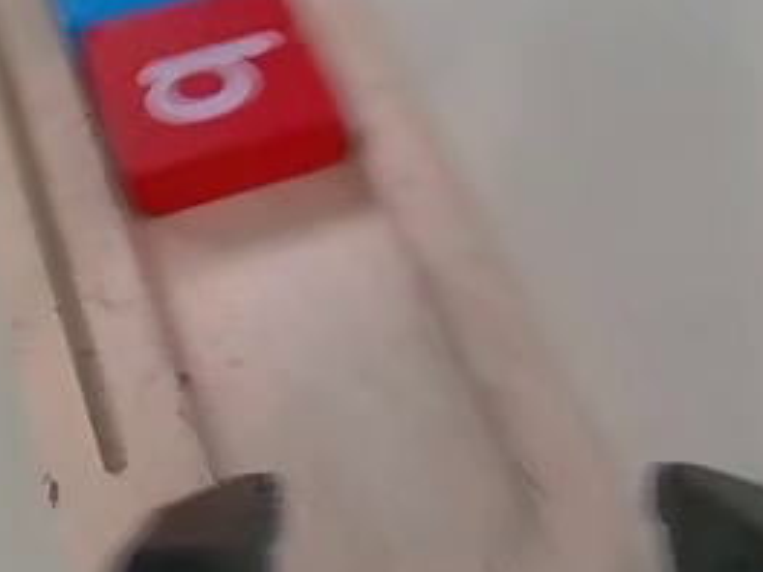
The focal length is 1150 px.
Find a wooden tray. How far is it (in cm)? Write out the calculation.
Pixel: (329, 329)
Endpoints: (18, 348), (421, 129)
Size in the image = sqrt((421 - 18)^2 + (348 - 129)^2) = 459 px
Real size ≈ 6.6 cm
Depth = focal length * real size / size in the image = 1150 * 6.6 / 459 = 16.5 cm
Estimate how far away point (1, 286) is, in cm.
15.6
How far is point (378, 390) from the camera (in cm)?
15.1
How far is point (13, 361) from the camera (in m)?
0.162
